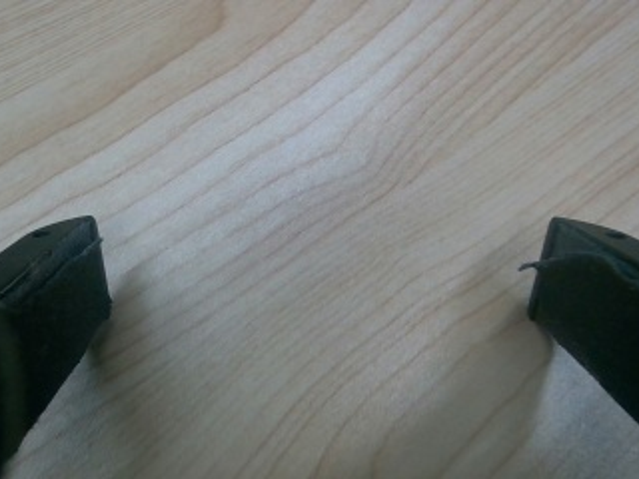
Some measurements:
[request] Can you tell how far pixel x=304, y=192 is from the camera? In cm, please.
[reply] 11 centimeters
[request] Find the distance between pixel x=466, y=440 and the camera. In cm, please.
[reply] 9 centimeters
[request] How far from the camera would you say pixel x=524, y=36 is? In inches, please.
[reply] 6 inches
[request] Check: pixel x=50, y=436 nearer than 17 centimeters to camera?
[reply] yes
